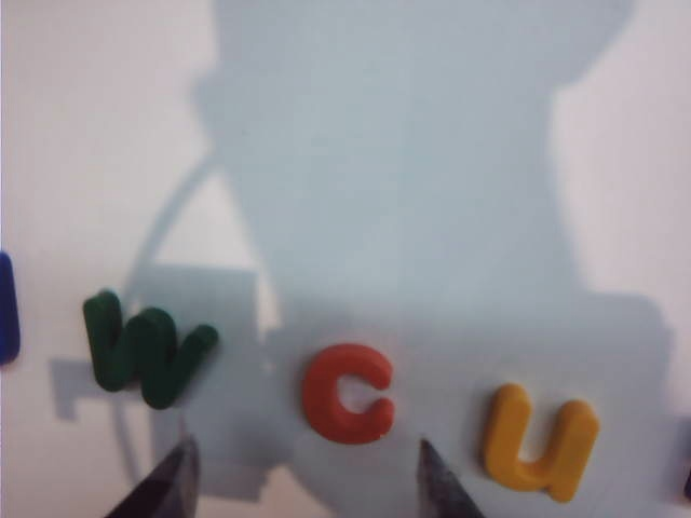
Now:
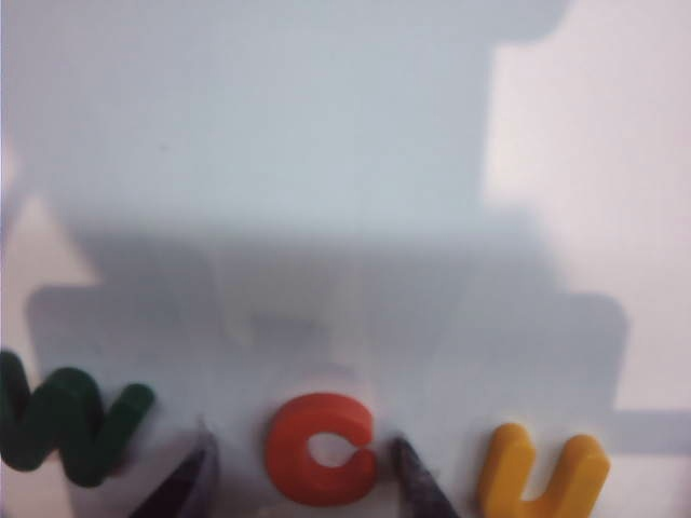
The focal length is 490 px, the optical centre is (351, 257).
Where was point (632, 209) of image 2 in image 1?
[614, 198]
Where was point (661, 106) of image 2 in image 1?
[636, 113]
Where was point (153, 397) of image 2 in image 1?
[218, 336]
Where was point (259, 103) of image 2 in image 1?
[317, 103]
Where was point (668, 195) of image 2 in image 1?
[646, 187]
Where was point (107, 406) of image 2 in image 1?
[180, 341]
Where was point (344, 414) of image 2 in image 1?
[369, 362]
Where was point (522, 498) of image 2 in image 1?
[519, 455]
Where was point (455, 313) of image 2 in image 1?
[464, 281]
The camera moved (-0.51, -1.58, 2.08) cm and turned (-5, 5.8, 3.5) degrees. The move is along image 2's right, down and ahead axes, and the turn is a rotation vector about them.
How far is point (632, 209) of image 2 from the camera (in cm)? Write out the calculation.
Same point in image 1: (614, 198)
Lens distortion: small
Without the rotation = (614, 198) rotated by (5, -5.8, -3.5) degrees = (551, 144)
Parallax in x = 551 - 632 = -81 px
Pixels from centre = 551 - 351 = 200 px
Depth = (focal length × move right - pixels from centre × move ahead) / parallax = (490 × (-0.51) - 200 × 2.08) / (-81) = (-249.9 - 416) / (-81) = -665.9 / (-81) = 8.2 cm
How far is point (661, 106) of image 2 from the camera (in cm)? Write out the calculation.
Same point in image 1: (636, 113)
Lens distortion: small
Without the rotation = (636, 113) rotated by (5, -5.8, -3.5) degrees = (570, 58)
Parallax in x = 570 - 661 = -91 px
Pixels from centre = 570 - 351 = 219 px
Depth = (focal length × move right - pixels from centre × move ahead) / parallax = (490 × (-0.51) - 219 × 2.08) / (-91) = (-249.9 - 455.52) / (-91) = -705.42 / (-91) = 7.8 cm
